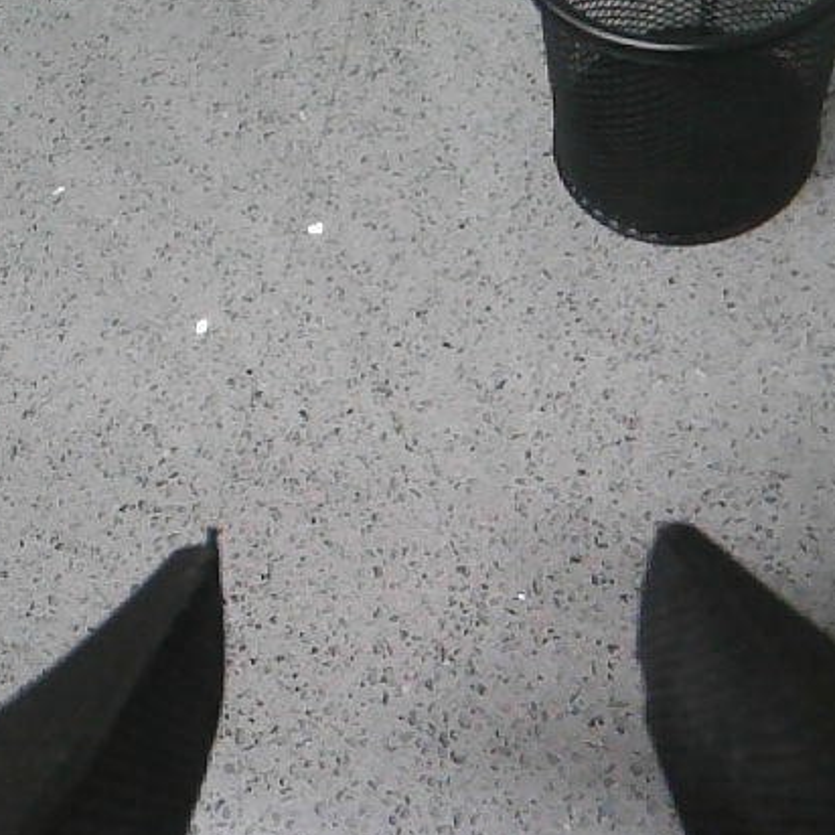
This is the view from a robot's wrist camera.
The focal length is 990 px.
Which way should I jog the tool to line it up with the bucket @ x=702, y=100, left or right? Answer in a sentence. Relative to the end effector, the bucket @ x=702, y=100 falls on the right.
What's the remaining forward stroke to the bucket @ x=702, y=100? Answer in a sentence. In the pointing direction, the distance still to close between the jaws and the bucket @ x=702, y=100 is 0.147 m.
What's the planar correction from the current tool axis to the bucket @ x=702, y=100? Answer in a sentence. The in-plane displacement from the gripper axis to the bucket @ x=702, y=100 amounts to 0.066 m right and 0.041 m up.
